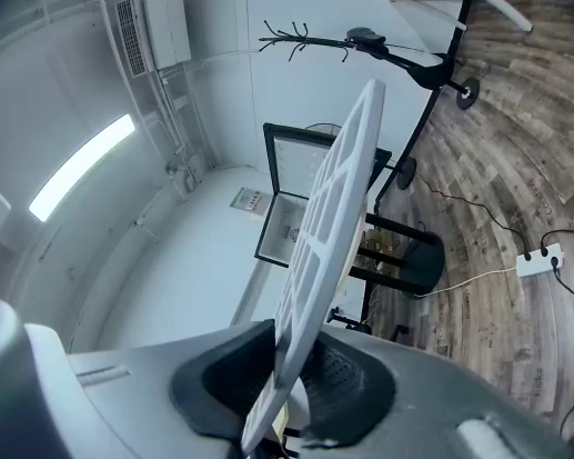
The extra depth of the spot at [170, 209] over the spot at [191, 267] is 0.37 metres.
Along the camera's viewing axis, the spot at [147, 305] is 1.53 metres out.
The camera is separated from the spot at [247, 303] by 1.67 metres.
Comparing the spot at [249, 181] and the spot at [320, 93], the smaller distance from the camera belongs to the spot at [320, 93].
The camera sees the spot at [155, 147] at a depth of 1.63 metres.
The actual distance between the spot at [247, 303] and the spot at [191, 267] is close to 0.82 metres.
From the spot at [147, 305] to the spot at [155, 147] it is 1.90 metres.
